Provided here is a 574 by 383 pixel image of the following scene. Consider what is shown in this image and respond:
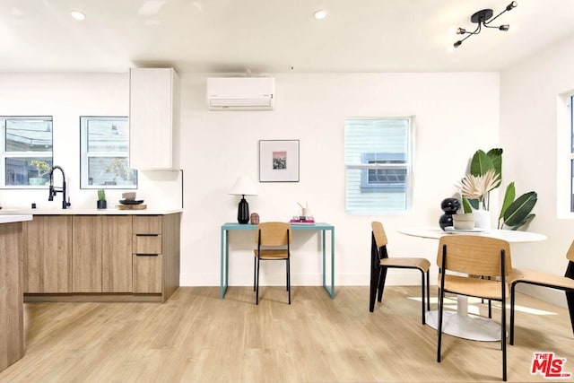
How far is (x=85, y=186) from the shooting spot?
3641 millimetres

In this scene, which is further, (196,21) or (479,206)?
(479,206)

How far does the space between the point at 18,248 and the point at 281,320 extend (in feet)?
6.59

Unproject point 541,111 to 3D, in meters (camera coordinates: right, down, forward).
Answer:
(2.86, -0.90, 3.18)

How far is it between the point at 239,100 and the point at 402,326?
2943 mm

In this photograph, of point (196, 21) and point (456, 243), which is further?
point (196, 21)

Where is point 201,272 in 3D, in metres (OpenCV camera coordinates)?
(-1.10, 1.04, 3.63)

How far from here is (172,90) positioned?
3.37 meters

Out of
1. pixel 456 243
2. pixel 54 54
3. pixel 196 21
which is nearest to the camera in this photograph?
pixel 456 243

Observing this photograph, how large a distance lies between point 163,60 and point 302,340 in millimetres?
3336

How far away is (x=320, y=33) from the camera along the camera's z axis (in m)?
2.81

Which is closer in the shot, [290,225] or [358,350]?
[358,350]

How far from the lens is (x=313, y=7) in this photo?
7.97 feet

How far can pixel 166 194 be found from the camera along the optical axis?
3646mm

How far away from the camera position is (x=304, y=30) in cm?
277

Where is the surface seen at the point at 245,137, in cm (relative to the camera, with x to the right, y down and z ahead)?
(-54, -70, 368)

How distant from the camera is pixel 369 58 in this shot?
334 cm

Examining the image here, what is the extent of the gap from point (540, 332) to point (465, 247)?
4.23ft

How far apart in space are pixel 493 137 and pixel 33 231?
5526 mm

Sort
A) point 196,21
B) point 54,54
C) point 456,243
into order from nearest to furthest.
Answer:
point 456,243 < point 196,21 < point 54,54

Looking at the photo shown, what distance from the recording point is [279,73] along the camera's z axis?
3.70 metres

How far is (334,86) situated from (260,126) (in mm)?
1102

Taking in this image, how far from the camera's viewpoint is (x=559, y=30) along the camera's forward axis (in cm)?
277
